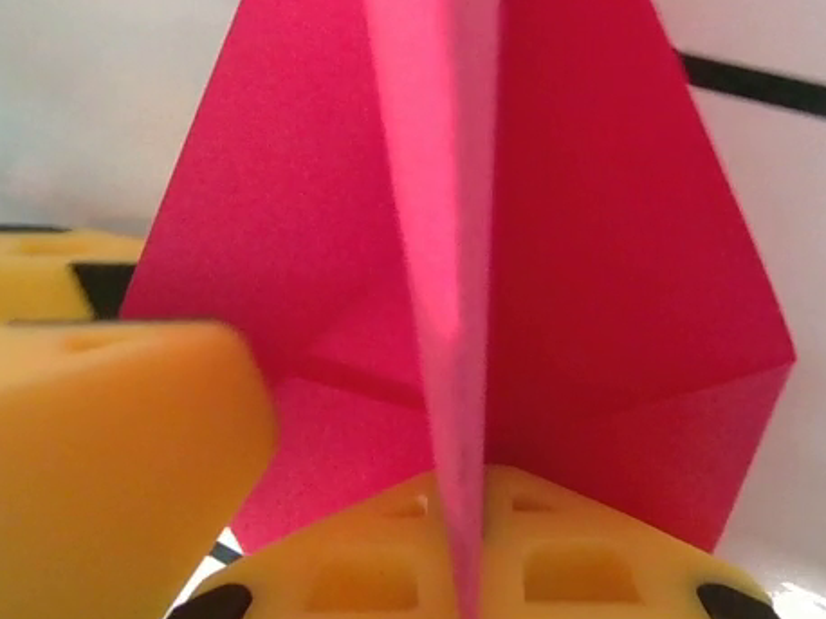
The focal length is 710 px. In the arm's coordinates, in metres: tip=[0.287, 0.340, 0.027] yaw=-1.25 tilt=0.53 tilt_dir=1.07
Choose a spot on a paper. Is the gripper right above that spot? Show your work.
Paper: pixel (569, 347)
Spot straight below the gripper: (503, 468)
Error right in the picture ≈ 0.013 m
Error up in the picture ≈ 0.023 m
Picture right, in the arm's axes = (cos(yaw), sin(yaw)) = (cos(-1.25), sin(-1.25)) = (0.315, -0.949)
Picture up, in the arm's axes = (-sin(yaw), cos(yaw)) = (0.949, 0.315)
Move = error right × picture right + error up × picture up = 0.013 × (0.315, -0.949) + 0.023 × (0.949, 0.315) = (0.026, -0.005) m
New position = tip + move = (0.287, 0.340) + (0.026, -0.005) = (0.313, 0.335) m
Length of the move = √(0.026² + (-0.005)²) = 0.026 m
Lined up (within 0.02 m)? 0.026 ≥ 0.02, so no
